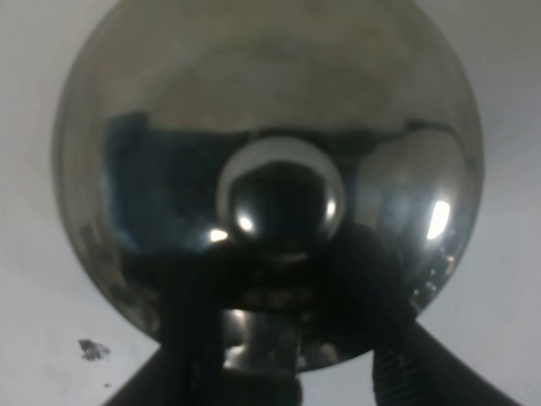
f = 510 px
The surface at (504, 96) sits 18 centimetres from the camera.
From the viewpoint of this photo, the surface at (68, 211) is 18 centimetres away.
The real-world distance between the surface at (488, 244) and the surface at (521, 68) is approximately 6 centimetres.
The camera sees the surface at (488, 244) at a depth of 19 centimetres.
The range from the camera to the surface at (80, 295) is 19 centimetres.
Along the camera's viewing axis, the surface at (457, 329) is 19 centimetres out.
The camera sees the surface at (521, 68) at a depth of 18 centimetres.
The surface at (477, 211) lies at roughly 18 centimetres from the camera.
